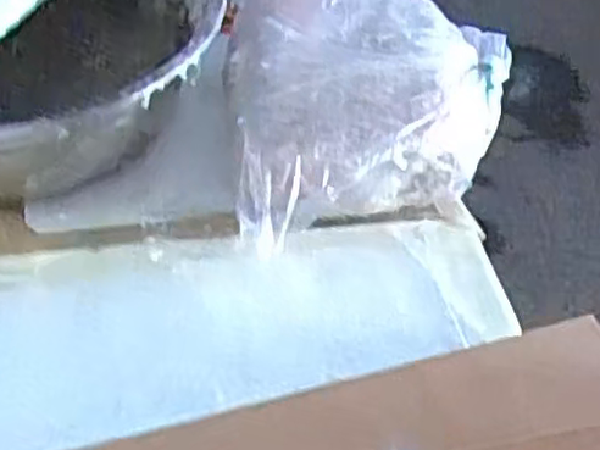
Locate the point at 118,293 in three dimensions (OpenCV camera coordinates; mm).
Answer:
(-84, 32, 411)

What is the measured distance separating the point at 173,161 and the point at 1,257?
0.10 metres

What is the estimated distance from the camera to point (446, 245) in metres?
0.44

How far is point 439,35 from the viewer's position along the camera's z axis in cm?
46.0

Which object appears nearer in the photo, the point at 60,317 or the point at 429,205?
the point at 60,317

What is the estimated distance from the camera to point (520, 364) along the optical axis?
1.192 feet

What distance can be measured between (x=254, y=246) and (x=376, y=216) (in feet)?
0.22

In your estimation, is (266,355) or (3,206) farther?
(3,206)

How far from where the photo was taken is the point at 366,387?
0.35 meters

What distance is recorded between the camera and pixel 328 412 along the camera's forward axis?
34.3 cm

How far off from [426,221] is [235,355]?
0.13 meters

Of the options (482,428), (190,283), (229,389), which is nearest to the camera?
(482,428)

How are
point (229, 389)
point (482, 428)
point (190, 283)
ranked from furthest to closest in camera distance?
point (190, 283) > point (229, 389) > point (482, 428)

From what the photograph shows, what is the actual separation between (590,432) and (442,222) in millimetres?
152

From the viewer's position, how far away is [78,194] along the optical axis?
446mm

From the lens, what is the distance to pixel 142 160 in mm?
458

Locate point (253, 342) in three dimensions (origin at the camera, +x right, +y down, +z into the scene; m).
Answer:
(-0.021, 0.053, 0.390)

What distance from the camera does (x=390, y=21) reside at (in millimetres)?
464

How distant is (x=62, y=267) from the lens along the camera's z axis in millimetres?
423

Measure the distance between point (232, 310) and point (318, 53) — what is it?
142 millimetres

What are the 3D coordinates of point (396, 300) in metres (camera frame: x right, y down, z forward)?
(0.047, 0.037, 0.412)

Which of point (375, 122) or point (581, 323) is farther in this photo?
point (375, 122)
